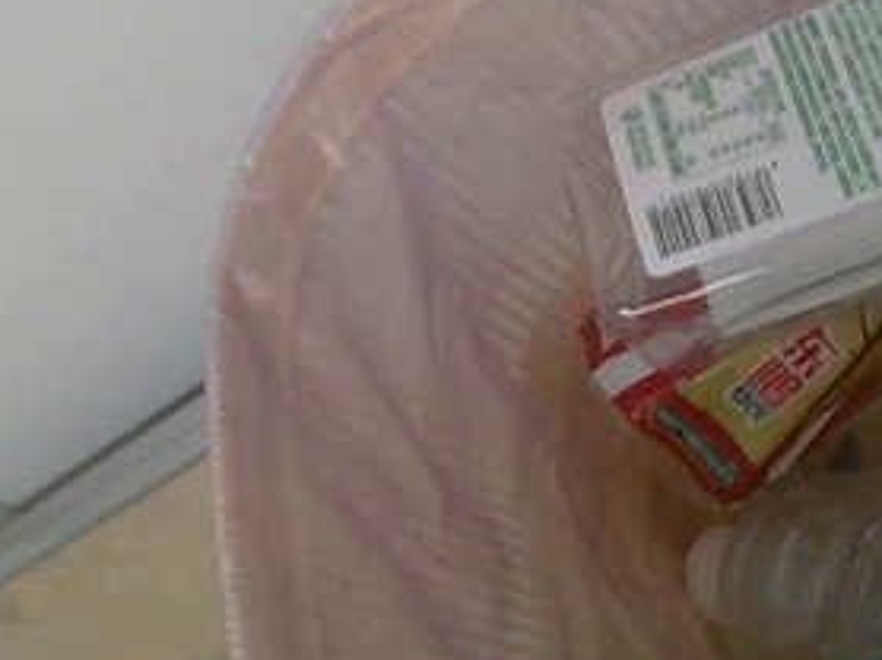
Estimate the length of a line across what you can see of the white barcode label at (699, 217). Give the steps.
Actual size ~ 2.7 cm
Edges: (655, 233), (775, 191)
Apparent size = sqrt((775 - 655)**2 + (233 - 191)**2) = 127 px
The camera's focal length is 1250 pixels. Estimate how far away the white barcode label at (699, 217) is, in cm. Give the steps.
Distance = focal length * actual size / apparent size = 1250 * 2.7 / 127 = 26.6 cm
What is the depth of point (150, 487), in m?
0.754
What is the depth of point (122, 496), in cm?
76.8
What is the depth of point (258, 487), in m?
0.262
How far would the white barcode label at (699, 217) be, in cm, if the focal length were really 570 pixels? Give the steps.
Distance = focal length * actual size / apparent size = 570 * 2.7 / 127 = 12.1 cm
